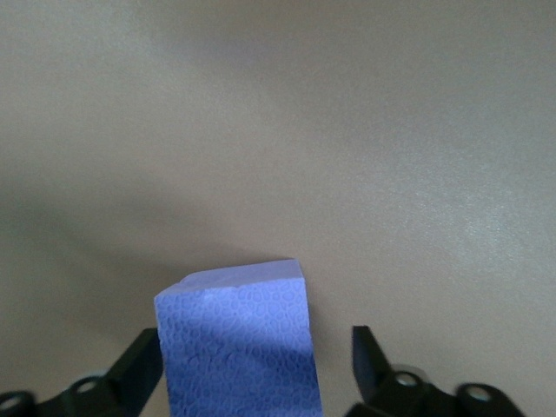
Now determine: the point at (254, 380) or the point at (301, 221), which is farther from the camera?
point at (301, 221)
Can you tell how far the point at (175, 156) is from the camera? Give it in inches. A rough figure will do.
8
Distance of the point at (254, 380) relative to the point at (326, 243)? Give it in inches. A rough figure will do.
3
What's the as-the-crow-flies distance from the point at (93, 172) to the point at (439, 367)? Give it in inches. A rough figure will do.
9
